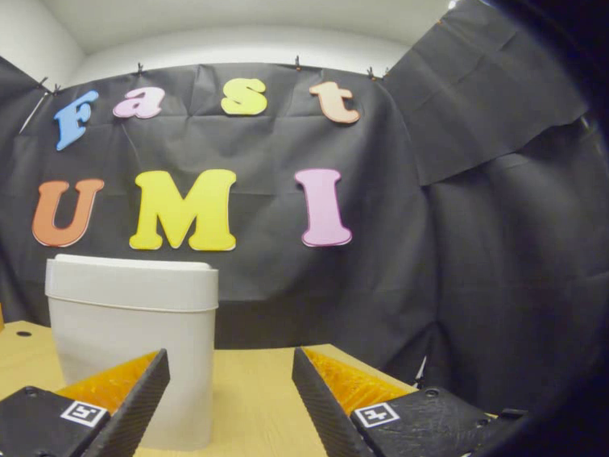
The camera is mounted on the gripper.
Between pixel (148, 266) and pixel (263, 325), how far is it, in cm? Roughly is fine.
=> 60
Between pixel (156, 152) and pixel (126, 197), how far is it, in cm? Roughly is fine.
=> 21
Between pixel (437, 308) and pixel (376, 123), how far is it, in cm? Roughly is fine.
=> 83
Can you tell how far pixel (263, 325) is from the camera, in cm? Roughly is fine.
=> 72
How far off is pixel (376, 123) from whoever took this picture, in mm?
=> 936
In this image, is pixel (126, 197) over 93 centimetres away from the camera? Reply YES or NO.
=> NO
